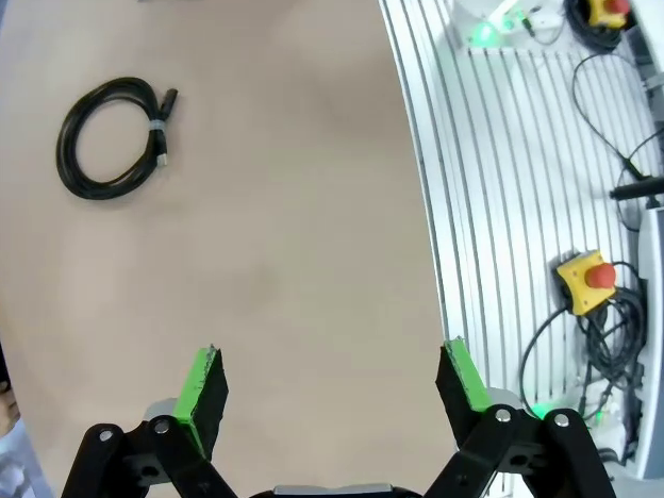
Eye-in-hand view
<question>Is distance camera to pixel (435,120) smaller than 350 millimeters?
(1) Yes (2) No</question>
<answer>(2) No</answer>
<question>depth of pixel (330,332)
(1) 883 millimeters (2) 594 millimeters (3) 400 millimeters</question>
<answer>(3) 400 millimeters</answer>
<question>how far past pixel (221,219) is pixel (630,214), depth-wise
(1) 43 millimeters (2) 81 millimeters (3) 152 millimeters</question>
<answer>(3) 152 millimeters</answer>
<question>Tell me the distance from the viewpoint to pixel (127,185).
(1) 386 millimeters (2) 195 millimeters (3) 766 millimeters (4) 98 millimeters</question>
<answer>(1) 386 millimeters</answer>
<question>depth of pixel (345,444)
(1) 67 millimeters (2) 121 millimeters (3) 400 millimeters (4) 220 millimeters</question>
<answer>(3) 400 millimeters</answer>
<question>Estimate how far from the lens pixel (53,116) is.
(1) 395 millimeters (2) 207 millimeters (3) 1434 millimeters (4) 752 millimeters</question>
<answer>(1) 395 millimeters</answer>
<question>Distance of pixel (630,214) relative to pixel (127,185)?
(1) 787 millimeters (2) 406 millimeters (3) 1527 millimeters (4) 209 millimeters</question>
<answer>(1) 787 millimeters</answer>
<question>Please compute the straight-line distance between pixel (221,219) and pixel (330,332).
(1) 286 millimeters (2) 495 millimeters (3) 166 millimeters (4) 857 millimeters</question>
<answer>(3) 166 millimeters</answer>
